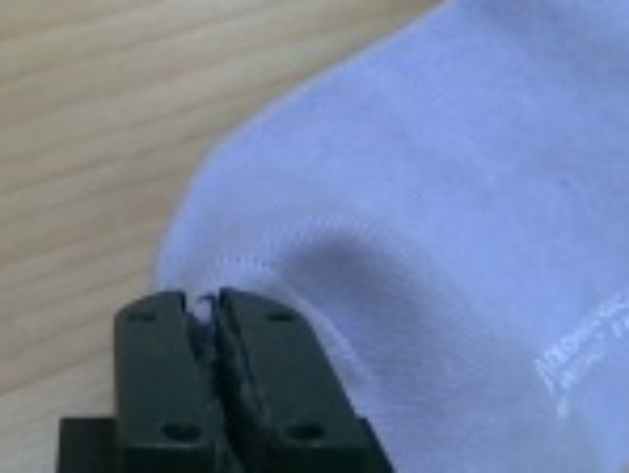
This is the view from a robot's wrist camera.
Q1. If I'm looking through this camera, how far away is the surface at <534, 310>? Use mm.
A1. ~163 mm

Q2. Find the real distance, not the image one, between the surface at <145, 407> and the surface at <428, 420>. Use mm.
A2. ~58 mm

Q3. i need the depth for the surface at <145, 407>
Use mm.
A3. ~81 mm

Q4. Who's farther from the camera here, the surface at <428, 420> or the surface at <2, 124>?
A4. the surface at <2, 124>

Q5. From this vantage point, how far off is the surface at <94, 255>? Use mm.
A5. ~164 mm

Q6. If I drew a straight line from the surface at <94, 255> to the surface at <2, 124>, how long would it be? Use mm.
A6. ~35 mm

